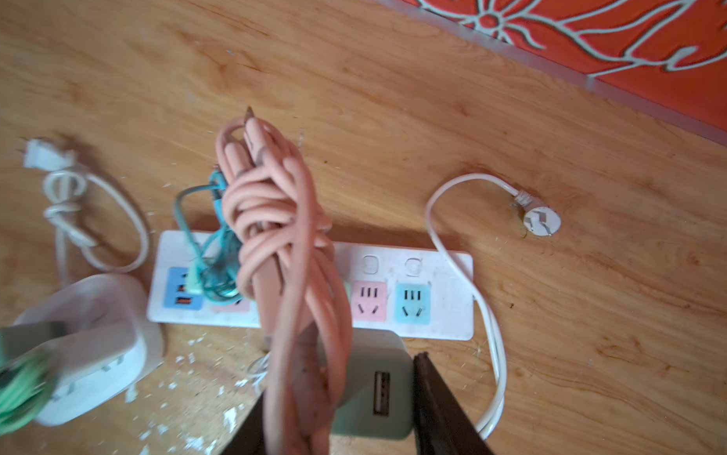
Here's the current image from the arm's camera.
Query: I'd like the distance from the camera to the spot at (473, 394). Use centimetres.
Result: 28.0 centimetres
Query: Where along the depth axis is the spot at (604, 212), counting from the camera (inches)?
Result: 12.7 inches
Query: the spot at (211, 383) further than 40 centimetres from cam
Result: no
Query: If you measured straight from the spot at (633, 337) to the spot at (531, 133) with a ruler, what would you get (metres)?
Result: 0.241 metres
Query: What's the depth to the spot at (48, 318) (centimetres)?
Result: 21.8 centimetres
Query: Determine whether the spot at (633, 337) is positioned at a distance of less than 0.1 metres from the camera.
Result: no
